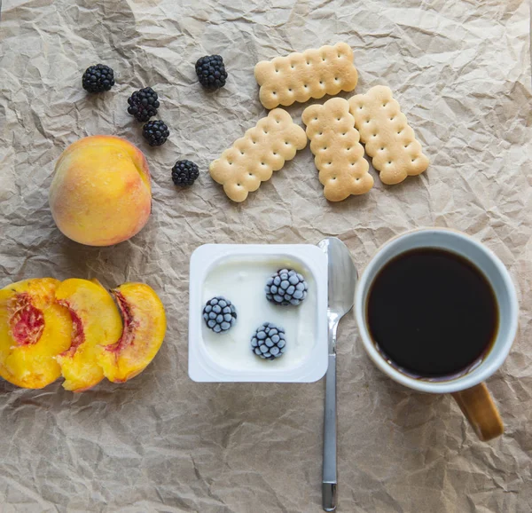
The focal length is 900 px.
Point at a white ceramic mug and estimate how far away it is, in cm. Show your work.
Pixel: (500, 347)
Endpoints: (415, 230), (493, 436)
Apparent size = sqrt((493 - 415)^2 + (436 - 230)^2) = 220 px
Real size: about 10.8 cm
Distance from the camera = focal length * real size / apparent size = 900 * 10.8 / 220 = 44.2 cm
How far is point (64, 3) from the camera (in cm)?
53.4
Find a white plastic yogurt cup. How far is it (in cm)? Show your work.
Pixel: (254, 311)
Endpoints: (224, 244), (286, 381)
Apparent size = sqrt((286 - 224)^2 + (381 - 244)^2) = 150 px
Real size: about 8.0 cm
Distance from the camera = focal length * real size / apparent size = 900 * 8.0 / 150 = 48.0 cm
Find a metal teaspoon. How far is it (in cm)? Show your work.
Pixel: (334, 314)
Endpoints: (326, 509), (340, 240)
Apparent size = sqrt((340 - 326)^2 + (509 - 240)^2) = 269 px
Real size: about 15.2 cm
Distance from the camera = focal length * real size / apparent size = 900 * 15.2 / 269 = 50.9 cm
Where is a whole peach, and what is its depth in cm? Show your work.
Pixel: (101, 191)
Endpoints: (91, 245), (110, 136)
Apparent size = sqrt((110 - 91)^2 + (245 - 136)^2) = 111 px
Real size: about 6.0 cm
Distance from the camera = focal length * real size / apparent size = 900 * 6.0 / 111 = 48.6 cm
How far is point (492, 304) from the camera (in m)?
0.451
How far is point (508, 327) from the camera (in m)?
0.440
